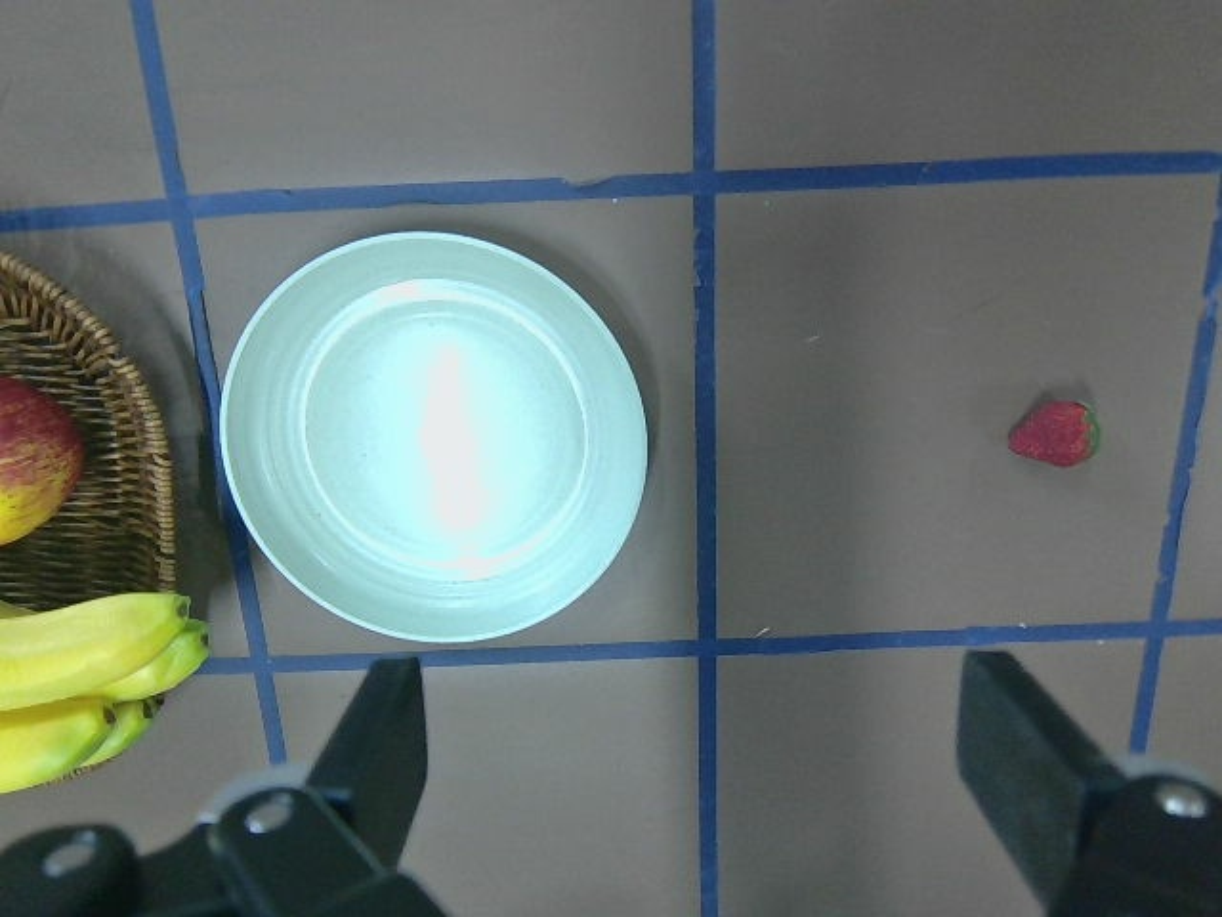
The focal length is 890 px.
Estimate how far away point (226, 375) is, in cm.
42.6
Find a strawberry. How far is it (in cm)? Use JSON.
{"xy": [1058, 434], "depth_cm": 41.3}
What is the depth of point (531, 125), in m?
0.392
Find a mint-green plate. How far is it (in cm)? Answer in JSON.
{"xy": [434, 419], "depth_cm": 42.5}
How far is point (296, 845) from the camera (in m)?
0.093
